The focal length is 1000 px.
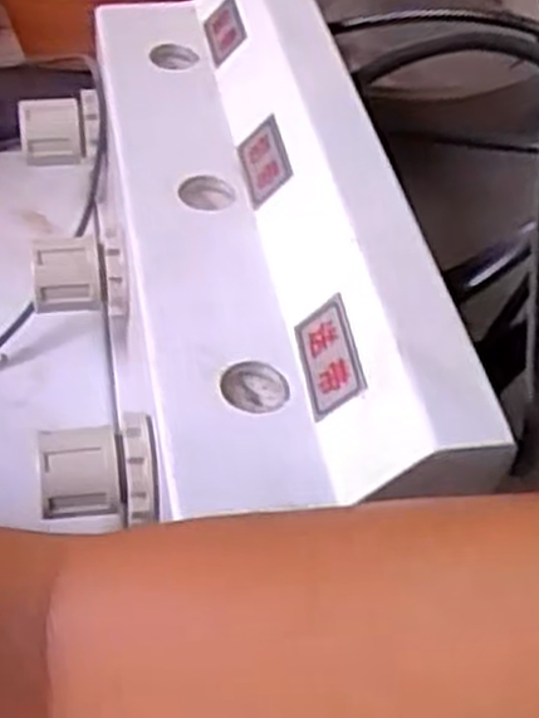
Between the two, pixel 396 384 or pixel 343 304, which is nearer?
pixel 396 384

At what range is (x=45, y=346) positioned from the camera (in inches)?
16.76

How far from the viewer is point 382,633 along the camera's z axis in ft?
0.69

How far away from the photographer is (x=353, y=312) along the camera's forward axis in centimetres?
31.6

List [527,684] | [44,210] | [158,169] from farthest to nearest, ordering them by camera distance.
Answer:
[44,210] → [158,169] → [527,684]

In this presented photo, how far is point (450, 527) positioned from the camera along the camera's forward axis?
0.724 feet

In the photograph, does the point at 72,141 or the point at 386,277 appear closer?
the point at 386,277

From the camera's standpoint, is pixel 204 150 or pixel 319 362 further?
pixel 204 150

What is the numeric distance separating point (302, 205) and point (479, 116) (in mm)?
203

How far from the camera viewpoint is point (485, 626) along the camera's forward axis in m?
0.20

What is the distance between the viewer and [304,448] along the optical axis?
29.6 centimetres

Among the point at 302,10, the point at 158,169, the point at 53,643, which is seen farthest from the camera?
the point at 302,10

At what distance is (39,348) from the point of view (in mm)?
425

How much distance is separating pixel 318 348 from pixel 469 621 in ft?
0.43

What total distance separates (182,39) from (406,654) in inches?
13.05

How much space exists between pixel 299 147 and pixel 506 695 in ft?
0.77

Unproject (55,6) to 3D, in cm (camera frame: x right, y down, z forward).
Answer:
(-11.2, -18.3, 51.8)

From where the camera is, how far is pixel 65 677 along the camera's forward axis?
240 millimetres

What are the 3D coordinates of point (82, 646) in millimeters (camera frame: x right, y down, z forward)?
(-46, 72, 242)

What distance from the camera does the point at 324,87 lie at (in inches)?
15.51

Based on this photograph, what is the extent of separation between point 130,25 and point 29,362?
0.17m

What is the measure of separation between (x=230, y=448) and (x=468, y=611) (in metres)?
0.11

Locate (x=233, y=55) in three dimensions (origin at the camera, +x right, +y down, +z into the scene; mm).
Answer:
(-16, -130, 435)
